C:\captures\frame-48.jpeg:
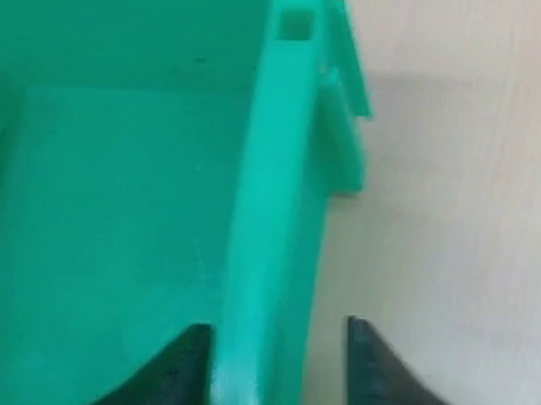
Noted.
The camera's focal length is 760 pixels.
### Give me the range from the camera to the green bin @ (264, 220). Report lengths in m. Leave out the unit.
0.124

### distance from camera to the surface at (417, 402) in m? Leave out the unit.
0.099

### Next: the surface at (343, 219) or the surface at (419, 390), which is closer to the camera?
surface at (419, 390)

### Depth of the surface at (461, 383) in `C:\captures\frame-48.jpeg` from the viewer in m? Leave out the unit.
0.182

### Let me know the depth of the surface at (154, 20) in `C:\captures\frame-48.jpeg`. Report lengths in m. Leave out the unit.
0.187

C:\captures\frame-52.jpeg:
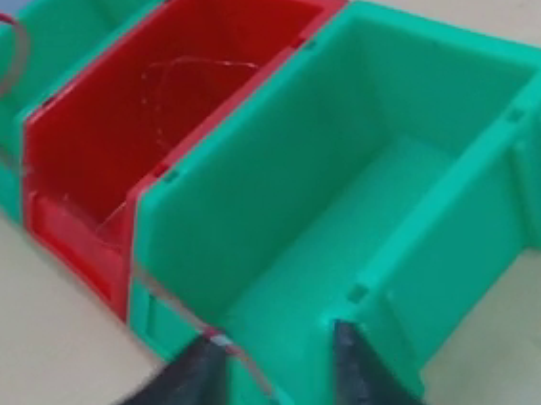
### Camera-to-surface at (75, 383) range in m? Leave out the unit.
0.373

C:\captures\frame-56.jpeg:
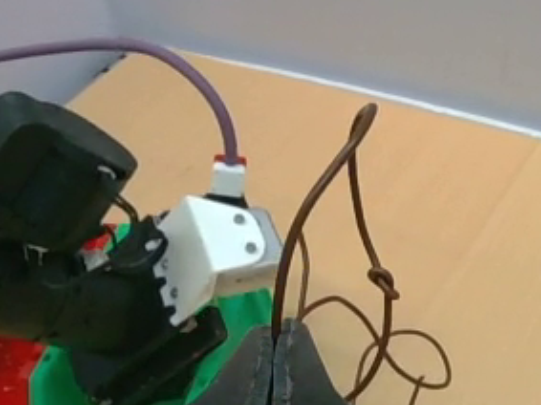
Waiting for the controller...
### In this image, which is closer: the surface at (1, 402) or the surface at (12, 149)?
surface at (12, 149)

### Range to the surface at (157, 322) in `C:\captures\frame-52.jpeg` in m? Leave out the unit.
0.327

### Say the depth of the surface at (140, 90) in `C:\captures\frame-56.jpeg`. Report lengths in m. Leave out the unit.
0.858

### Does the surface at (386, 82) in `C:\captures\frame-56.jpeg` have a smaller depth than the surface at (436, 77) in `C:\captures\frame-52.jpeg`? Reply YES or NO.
NO

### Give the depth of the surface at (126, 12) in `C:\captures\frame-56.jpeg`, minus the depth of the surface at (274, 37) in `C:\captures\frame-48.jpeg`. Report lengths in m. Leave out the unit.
0.809

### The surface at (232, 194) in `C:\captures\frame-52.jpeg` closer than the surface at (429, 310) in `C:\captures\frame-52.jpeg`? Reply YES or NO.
NO

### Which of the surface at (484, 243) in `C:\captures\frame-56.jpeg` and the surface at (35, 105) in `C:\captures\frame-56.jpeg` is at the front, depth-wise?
surface at (35, 105) in `C:\captures\frame-56.jpeg`

